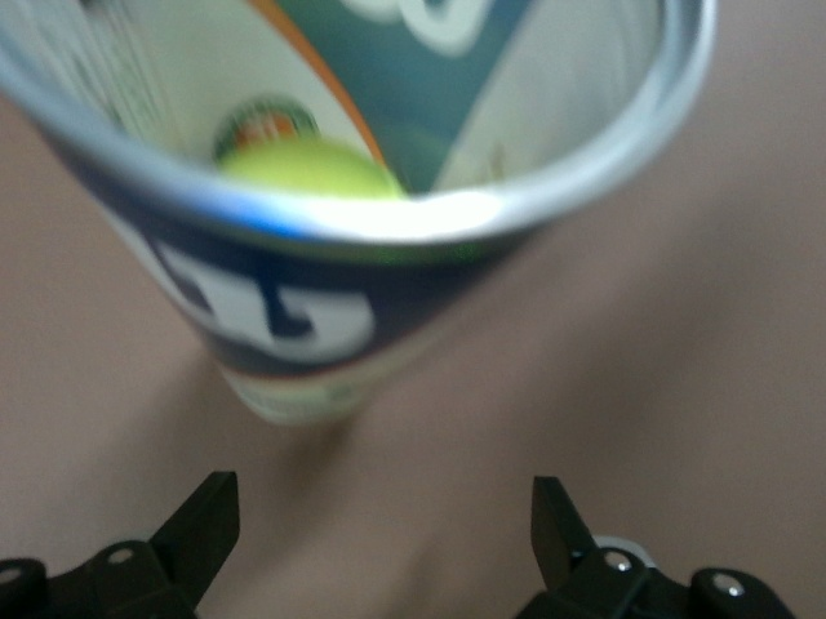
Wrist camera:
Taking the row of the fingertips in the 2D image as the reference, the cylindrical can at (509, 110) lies above it.
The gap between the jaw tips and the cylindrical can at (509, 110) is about 13 centimeters.
